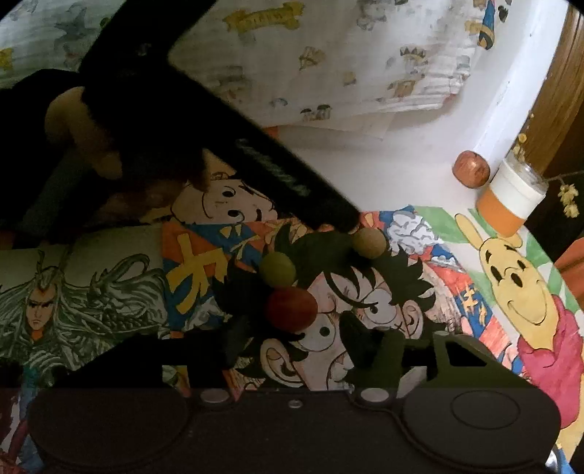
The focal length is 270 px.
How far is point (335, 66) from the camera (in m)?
0.25
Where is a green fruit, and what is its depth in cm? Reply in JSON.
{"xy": [277, 269], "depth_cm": 18.7}
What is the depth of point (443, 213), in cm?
32.0
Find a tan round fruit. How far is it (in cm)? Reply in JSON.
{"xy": [369, 243], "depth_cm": 22.2}
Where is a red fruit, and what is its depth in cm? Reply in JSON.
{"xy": [291, 309], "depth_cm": 16.5}
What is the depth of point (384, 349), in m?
0.08
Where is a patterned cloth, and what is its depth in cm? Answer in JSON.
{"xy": [329, 66], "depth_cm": 24.6}
